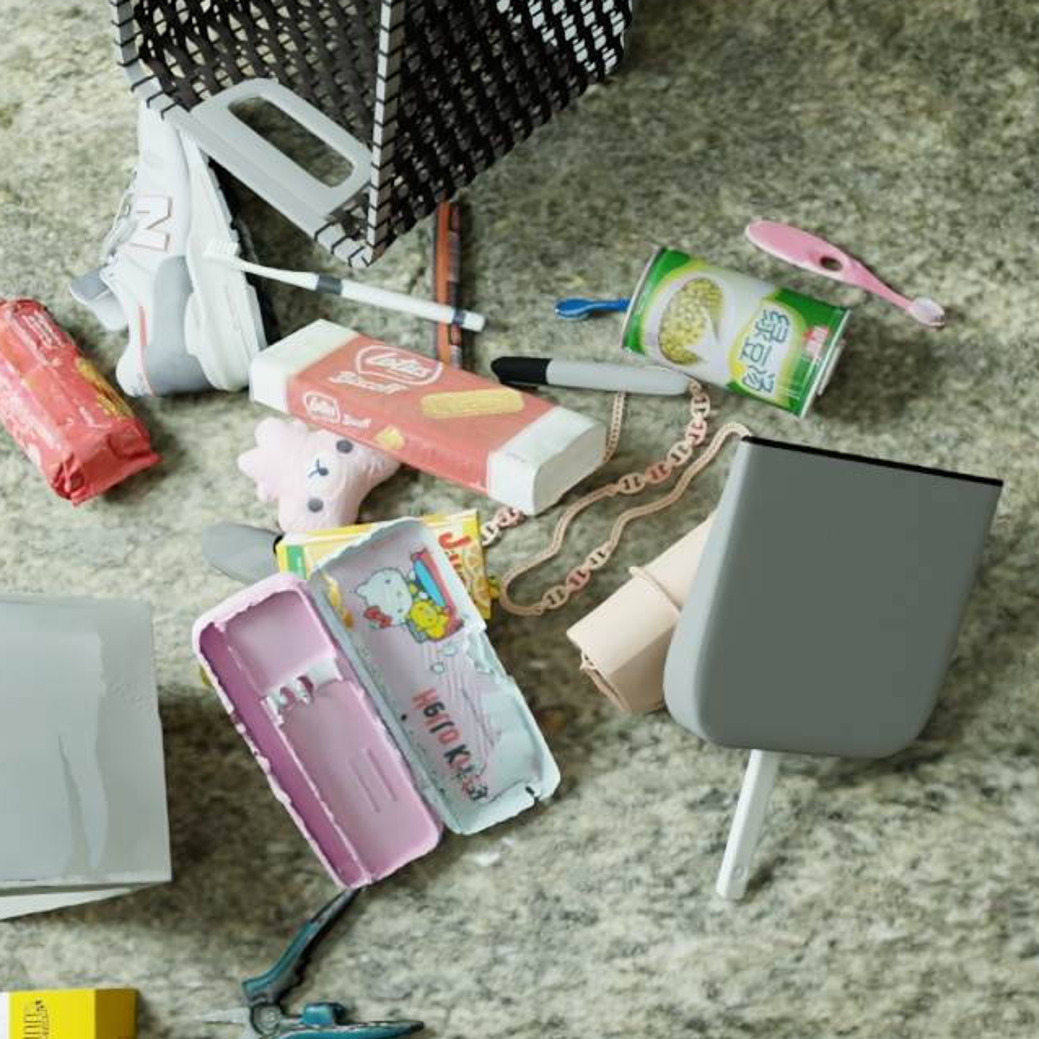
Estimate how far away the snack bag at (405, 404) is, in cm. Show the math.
Edges: (266, 348), (587, 476)
True size across the line of sight ≈ 21.3 cm
Size in pixels = √((587 − 266)² + (476 − 348)²) = 346 px
Focal length ≈ 1490 px
Depth = focal length × true size ÷ size in pixels = 1490 × 21.3 ÷ 346 = 91.7 cm
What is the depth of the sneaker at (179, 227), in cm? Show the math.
Edges: (140, 100), (237, 390)
True size across the line of sight ≈ 21.0 cm
Size in pixels = √((237 − 140)² + (390 − 100)²) = 306 px
Depth = focal length × true size ÷ size in pixels = 1490 × 21.0 ÷ 306 = 102.3 cm
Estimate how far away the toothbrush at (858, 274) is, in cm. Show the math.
Edges: (747, 225), (945, 316)
True size across the line of sight ≈ 13.3 cm
Size in pixels = √((945 − 747)² + (316 − 225)²) = 218 px
Depth = focal length × true size ÷ size in pixels = 1490 × 13.3 ÷ 218 = 90.9 cm
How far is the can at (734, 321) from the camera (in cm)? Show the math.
Edges: (631, 296), (833, 370)
True size across the line of sight ≈ 12.8 cm
Size in pixels = √((833 − 631)² + (370 − 296)²) = 215 px
Depth = focal length × true size ÷ size in pixels = 1490 × 12.8 ÷ 215 = 88.7 cm
